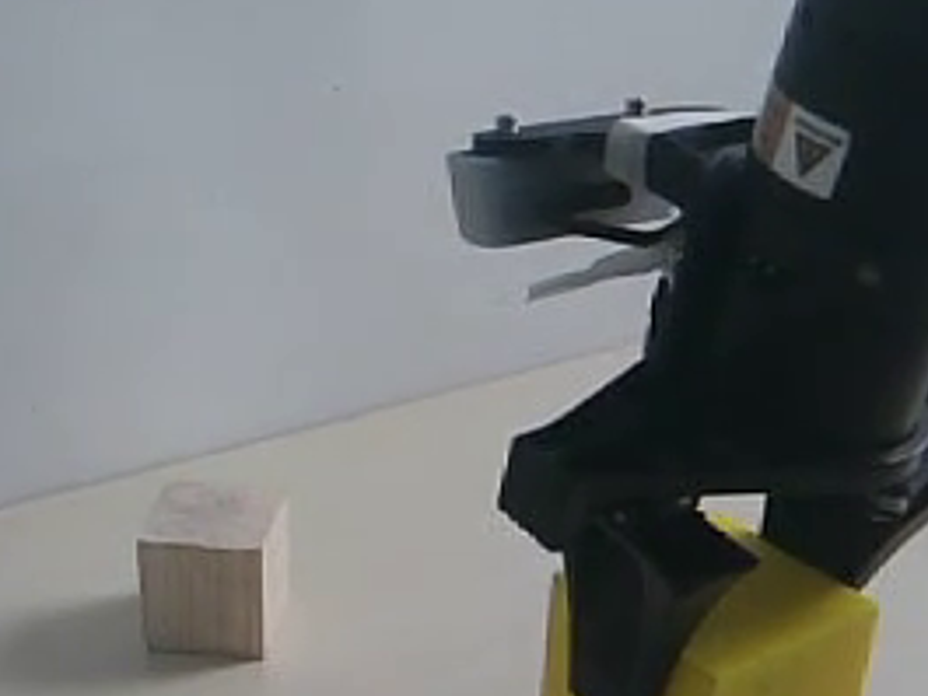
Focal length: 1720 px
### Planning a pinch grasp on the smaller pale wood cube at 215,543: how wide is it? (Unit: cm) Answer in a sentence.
The real-world width of the smaller pale wood cube at 215,543 is close to 5.6 cm.

